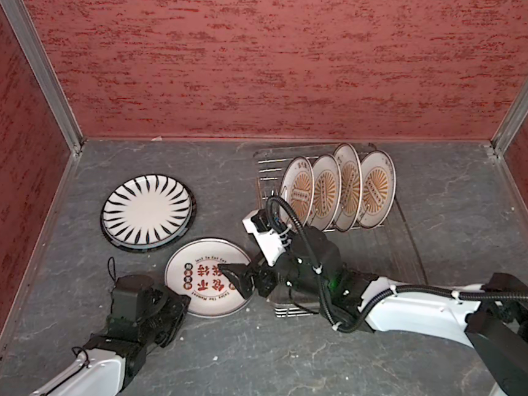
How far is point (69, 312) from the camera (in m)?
0.922
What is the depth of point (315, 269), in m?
0.641
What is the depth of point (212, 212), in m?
1.092
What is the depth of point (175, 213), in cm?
105.2
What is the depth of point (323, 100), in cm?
117.1
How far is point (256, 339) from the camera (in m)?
0.888
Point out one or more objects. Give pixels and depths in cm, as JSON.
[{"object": "brown rimmed cream plate", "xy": [136, 220], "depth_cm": 104.2}, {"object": "white blue striped plate", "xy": [147, 211], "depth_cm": 106.4}, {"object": "white rear sunburst plate", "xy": [379, 178], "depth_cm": 100.8}]
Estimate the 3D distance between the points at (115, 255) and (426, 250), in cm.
71.3
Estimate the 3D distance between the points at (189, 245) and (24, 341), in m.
0.371
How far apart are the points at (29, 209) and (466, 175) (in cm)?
110.4
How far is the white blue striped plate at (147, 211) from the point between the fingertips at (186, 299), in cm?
26.0
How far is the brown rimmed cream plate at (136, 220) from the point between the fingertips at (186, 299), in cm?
24.6
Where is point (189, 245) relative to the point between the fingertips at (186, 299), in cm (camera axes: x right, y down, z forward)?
-1.0, -9.8, 8.4
